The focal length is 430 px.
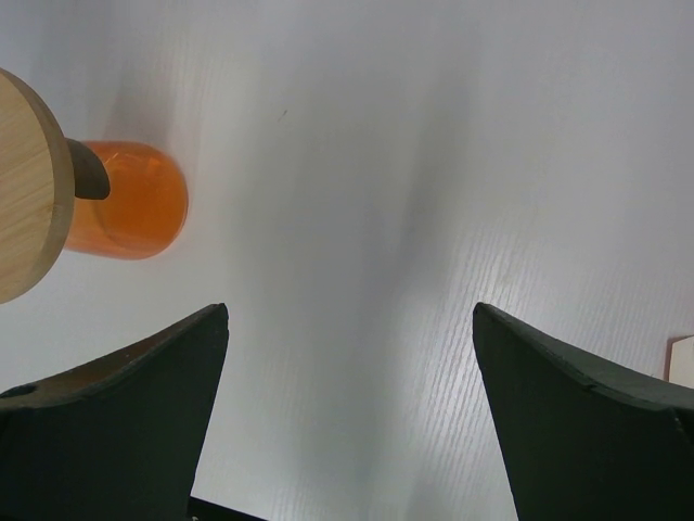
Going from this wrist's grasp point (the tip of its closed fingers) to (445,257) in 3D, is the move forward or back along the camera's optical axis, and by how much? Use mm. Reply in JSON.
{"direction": "forward", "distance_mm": 151}

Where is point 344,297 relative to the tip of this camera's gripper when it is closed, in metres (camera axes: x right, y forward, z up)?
(-0.004, 0.165, -0.008)

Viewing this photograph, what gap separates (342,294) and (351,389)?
72mm

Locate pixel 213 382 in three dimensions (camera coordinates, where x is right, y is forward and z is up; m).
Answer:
(-0.044, 0.133, -0.037)

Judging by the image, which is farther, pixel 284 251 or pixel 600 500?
pixel 284 251

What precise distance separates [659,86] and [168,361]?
12.83 inches

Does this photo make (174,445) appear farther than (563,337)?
No

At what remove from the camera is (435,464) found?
0.313 meters

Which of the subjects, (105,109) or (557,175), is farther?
(105,109)

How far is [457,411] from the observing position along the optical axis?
308 millimetres

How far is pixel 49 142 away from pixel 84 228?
2.58 inches

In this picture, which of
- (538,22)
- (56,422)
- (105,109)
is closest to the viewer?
(56,422)

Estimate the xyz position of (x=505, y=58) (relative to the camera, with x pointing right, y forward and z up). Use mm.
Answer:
(104, 283, 138)

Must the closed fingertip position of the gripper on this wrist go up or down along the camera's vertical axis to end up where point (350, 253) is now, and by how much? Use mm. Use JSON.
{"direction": "up", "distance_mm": 24}

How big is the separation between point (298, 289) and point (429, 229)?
106 millimetres

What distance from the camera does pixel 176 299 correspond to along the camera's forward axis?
13.21 inches

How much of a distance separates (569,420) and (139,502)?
0.294 ft

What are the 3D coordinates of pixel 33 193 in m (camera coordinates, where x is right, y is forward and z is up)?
(-0.145, 0.190, 0.032)

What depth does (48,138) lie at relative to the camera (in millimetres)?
191

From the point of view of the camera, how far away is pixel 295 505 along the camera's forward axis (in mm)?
334

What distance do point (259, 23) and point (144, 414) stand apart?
0.302 metres

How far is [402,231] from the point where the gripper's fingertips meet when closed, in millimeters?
163

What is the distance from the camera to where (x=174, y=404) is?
10.4cm

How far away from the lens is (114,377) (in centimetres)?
8.3

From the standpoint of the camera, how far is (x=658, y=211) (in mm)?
276

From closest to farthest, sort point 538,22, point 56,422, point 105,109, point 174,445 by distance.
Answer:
point 56,422 < point 174,445 < point 538,22 < point 105,109

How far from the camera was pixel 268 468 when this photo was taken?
0.335 meters
